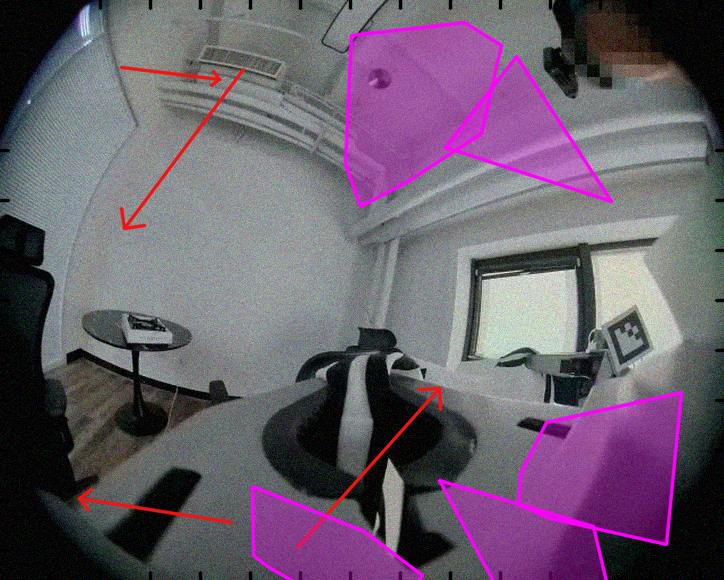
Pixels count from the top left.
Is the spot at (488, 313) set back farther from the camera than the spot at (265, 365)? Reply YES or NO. NO
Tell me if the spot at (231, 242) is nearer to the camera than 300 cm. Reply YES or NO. YES
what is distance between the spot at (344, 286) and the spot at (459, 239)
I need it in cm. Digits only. 132
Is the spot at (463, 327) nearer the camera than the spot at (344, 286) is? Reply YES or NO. YES
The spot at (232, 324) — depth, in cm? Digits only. 136
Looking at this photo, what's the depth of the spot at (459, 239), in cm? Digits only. 133
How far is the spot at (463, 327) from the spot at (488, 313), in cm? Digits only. 28
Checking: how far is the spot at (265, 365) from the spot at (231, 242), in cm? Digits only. 124
